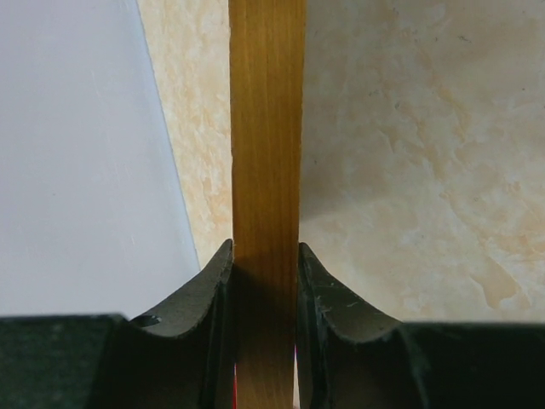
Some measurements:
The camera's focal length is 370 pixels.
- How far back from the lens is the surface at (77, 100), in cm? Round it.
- I'd estimate 56 centimeters.
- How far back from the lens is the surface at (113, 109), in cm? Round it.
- I'd estimate 60 centimeters.
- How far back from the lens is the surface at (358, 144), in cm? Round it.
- I'd estimate 36 centimeters.
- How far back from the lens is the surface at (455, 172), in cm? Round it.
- I'd estimate 30 centimeters.
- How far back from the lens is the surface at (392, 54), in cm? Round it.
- I'd estimate 31 centimeters.
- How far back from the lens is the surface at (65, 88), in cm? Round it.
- I'd estimate 55 centimeters.
